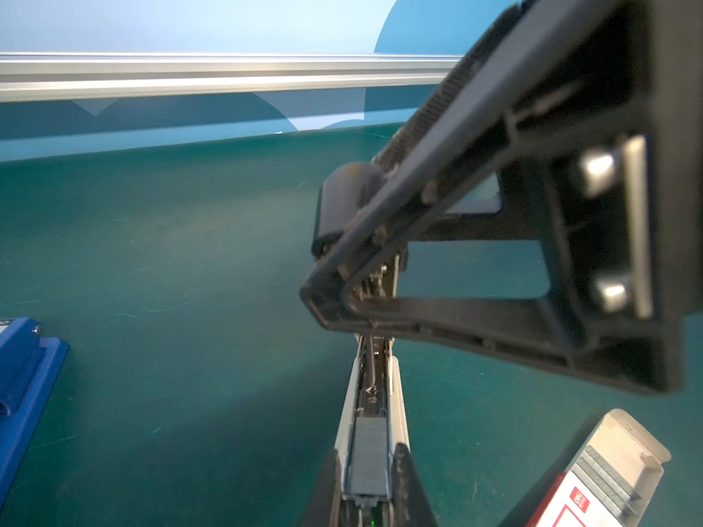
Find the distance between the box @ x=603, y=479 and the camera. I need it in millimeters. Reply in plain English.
In camera coordinates, the box @ x=603, y=479 has a depth of 174 mm.
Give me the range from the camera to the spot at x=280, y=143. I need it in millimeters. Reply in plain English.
Measured from the camera, the spot at x=280, y=143 is 400 mm away.
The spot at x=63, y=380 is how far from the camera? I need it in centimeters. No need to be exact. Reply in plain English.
The depth of the spot at x=63, y=380 is 18 cm.
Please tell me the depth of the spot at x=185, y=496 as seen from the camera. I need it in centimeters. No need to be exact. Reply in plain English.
The camera is separated from the spot at x=185, y=496 by 15 cm.
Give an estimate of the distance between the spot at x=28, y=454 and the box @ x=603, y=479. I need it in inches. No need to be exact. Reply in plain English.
Going straight from the spot at x=28, y=454 to the box @ x=603, y=479 covers 13 in.
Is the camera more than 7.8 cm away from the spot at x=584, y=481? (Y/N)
Y
